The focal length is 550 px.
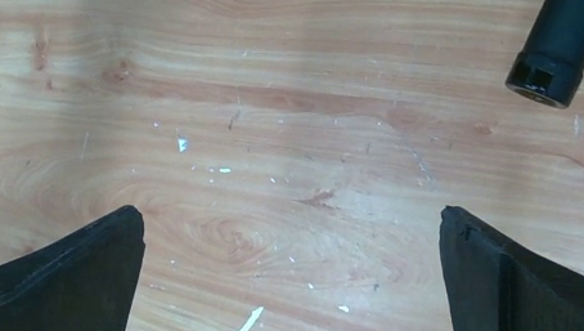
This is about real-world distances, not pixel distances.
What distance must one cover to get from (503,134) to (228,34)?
203 millimetres

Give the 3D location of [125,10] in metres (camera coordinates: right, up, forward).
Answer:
(-0.131, 0.122, 0.439)

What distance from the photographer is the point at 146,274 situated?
1.376 feet

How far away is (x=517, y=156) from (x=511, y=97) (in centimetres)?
3.5

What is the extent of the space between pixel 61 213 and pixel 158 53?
0.15 meters

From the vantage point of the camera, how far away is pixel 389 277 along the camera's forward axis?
34.4cm

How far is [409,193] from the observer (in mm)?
341

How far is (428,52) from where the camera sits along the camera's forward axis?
339mm

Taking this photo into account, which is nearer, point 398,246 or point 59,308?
point 59,308

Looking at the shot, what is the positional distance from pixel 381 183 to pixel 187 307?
0.554 feet

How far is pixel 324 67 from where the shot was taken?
1.205 feet

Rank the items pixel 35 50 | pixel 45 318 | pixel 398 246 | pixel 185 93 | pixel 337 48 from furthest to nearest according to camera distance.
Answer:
pixel 35 50 > pixel 185 93 > pixel 337 48 > pixel 398 246 > pixel 45 318

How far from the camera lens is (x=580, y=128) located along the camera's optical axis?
30.3 centimetres

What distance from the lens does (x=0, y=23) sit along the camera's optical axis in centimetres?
49.6

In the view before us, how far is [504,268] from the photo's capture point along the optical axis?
0.10 metres

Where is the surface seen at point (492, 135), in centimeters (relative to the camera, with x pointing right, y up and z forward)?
(11.9, 1.8, 32.2)

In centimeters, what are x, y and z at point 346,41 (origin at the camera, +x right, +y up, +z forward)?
(3.6, 8.2, 36.2)

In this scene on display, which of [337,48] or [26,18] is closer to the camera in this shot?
[337,48]

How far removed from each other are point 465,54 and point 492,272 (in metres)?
0.25

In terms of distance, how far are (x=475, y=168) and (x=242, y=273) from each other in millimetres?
172

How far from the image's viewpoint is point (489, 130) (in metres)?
0.32

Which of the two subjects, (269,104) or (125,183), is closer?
(269,104)

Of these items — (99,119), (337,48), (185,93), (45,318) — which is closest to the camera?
(45,318)
